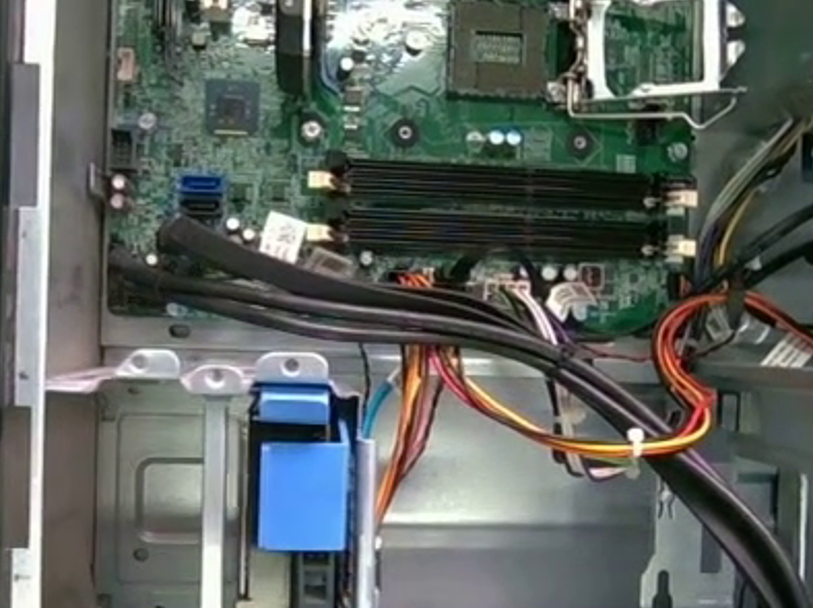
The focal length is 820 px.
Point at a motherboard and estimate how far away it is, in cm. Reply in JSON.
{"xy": [347, 42], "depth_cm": 33.7}
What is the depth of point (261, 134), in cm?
33.4
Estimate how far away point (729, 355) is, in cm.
32.9
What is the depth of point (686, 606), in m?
0.310
